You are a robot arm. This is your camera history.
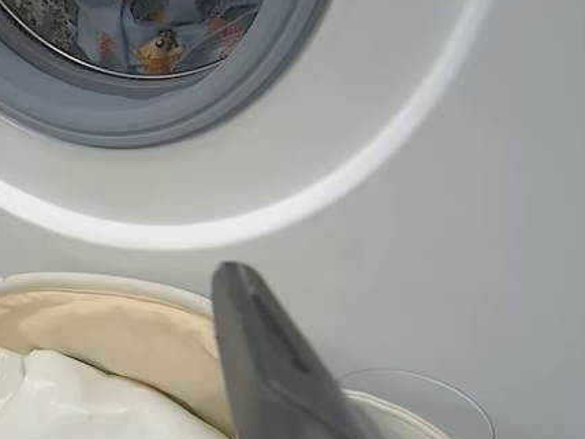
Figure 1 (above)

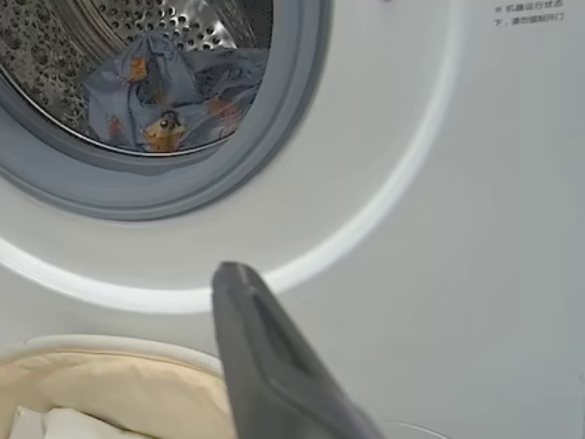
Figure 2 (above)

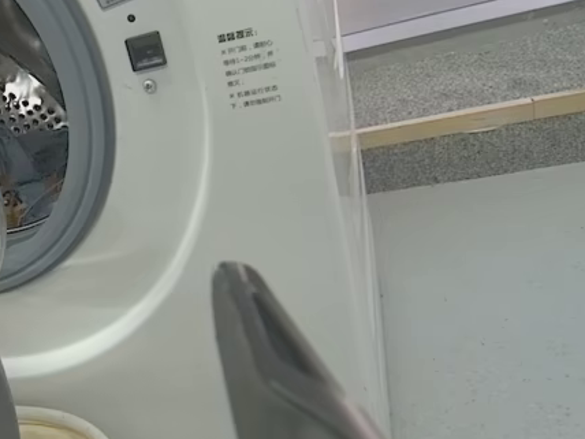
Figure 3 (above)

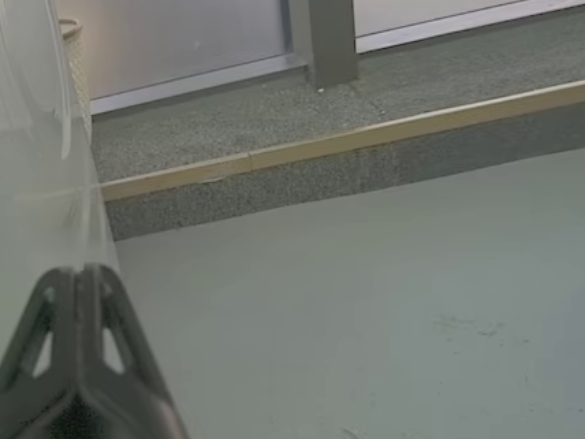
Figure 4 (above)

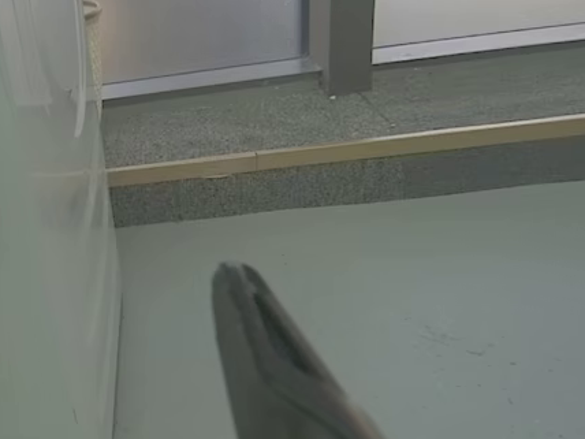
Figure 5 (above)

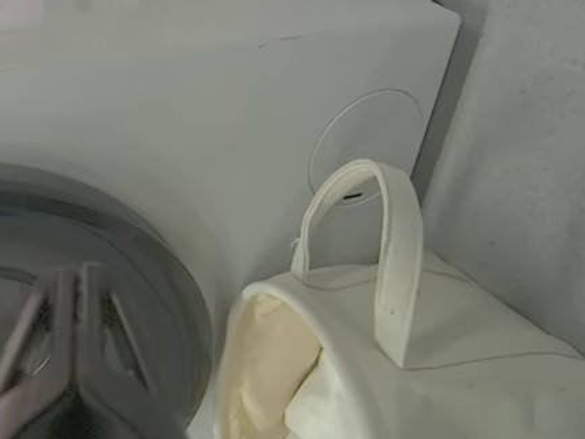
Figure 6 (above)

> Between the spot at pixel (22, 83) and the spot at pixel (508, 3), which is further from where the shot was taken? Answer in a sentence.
It would be the spot at pixel (508, 3).
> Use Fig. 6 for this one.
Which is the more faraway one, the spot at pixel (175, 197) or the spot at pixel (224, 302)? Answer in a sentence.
The spot at pixel (224, 302) is the more distant one.
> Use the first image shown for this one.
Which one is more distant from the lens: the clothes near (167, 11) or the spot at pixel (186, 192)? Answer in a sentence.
I'd go with the clothes near (167, 11).
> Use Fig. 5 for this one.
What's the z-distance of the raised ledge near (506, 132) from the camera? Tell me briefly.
Maybe 1236mm.
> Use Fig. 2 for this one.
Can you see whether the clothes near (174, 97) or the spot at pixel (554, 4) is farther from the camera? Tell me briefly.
Probably the clothes near (174, 97).
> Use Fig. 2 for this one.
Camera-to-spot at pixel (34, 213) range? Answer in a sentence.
The spot at pixel (34, 213) sits about 552mm away.
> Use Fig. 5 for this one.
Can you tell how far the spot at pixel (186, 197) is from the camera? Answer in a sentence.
I'd estimate 1187mm.
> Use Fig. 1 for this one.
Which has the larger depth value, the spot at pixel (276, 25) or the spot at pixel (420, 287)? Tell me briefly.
The spot at pixel (420, 287), I'd say.
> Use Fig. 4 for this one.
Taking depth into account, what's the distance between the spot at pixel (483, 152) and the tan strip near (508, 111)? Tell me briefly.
76mm
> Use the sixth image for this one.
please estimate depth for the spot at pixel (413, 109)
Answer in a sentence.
It's 597mm away.
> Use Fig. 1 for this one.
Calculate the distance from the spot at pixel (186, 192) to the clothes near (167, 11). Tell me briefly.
Straight line: 178mm.
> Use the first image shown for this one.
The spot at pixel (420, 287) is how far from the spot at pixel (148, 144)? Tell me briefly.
roughly 196mm
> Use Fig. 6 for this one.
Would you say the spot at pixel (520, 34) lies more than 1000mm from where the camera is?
No.
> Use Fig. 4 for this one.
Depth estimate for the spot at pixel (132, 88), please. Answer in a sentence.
It's about 1356mm away.
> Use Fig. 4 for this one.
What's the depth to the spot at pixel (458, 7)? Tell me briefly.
Looks like 1443mm.
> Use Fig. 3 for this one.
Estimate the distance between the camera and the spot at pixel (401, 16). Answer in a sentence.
The camera is 1333mm from the spot at pixel (401, 16).
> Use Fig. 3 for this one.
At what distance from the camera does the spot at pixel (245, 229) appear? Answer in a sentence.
It's about 462mm away.
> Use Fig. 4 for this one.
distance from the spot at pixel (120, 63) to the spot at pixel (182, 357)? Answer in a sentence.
I get 682mm.
